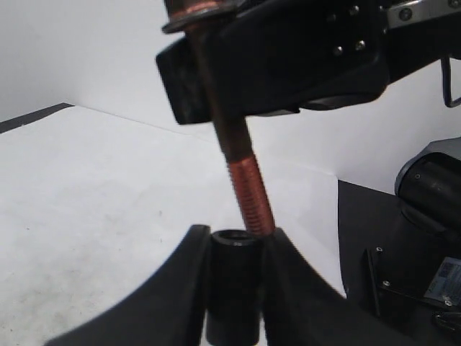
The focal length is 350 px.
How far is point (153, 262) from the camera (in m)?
0.404
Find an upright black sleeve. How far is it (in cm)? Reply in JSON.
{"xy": [234, 289], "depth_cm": 10.4}
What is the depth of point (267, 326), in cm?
10.4
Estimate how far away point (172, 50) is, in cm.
10.2
